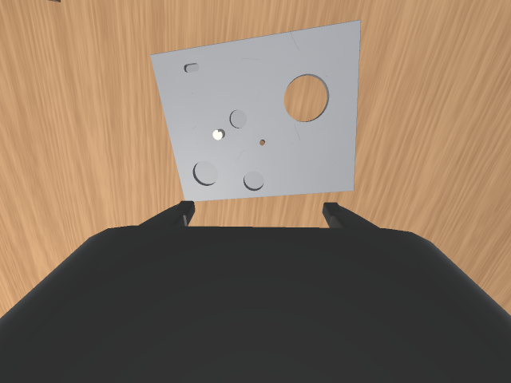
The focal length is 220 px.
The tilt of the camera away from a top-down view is 21 deg.
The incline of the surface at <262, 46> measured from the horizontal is 0 deg.
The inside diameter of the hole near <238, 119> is 0.016 metres.
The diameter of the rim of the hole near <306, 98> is 0.038 metres.
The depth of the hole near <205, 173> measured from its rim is 0.006 metres.
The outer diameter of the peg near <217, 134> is 0.009 metres.
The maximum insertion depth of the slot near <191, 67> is 0.005 metres.
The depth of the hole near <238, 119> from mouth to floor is 0.006 metres.
